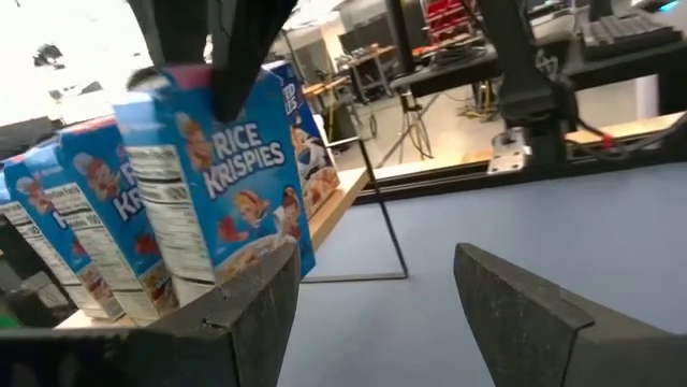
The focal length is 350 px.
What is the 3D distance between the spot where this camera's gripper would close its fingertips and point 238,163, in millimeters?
92

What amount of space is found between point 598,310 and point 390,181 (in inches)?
24.24

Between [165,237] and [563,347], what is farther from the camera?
[165,237]

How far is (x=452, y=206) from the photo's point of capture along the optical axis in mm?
531

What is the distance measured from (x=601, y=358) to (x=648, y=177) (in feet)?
1.642

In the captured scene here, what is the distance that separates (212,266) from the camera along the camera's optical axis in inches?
6.27

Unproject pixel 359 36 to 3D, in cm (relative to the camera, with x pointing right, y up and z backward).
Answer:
(17.6, 223.8, -482.7)

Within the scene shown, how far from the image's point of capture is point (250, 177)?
0.175 metres

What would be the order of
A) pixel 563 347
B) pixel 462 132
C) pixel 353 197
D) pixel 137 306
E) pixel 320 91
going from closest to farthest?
1. pixel 563 347
2. pixel 137 306
3. pixel 353 197
4. pixel 462 132
5. pixel 320 91

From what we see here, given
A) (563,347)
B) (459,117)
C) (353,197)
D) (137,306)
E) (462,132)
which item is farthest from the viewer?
(459,117)

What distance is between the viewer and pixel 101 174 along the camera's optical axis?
17.2cm

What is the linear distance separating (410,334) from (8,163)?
0.333m

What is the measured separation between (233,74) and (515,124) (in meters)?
0.459

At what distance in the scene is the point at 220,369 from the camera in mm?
55

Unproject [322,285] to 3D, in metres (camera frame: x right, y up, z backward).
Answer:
(-0.032, -0.119, -0.468)

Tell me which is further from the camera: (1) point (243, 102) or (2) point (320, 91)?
(2) point (320, 91)

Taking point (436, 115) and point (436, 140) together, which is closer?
point (436, 140)

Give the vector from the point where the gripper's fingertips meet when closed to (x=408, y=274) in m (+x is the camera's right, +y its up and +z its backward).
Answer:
(0.065, -0.075, -0.310)

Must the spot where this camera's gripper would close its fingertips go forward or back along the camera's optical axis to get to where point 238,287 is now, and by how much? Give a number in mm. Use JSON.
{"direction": "back", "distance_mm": 35}

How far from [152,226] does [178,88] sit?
6.5 cm

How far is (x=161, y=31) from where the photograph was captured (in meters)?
0.158

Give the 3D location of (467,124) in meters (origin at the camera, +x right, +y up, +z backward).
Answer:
(1.244, 0.746, -3.567)

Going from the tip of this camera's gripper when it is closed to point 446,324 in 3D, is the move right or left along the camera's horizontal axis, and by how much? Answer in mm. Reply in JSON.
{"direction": "right", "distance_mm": 85}

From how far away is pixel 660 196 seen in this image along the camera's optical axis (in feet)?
1.265

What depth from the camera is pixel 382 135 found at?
4.050m

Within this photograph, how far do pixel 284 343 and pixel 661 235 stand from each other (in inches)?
15.88

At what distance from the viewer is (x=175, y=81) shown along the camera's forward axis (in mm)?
138
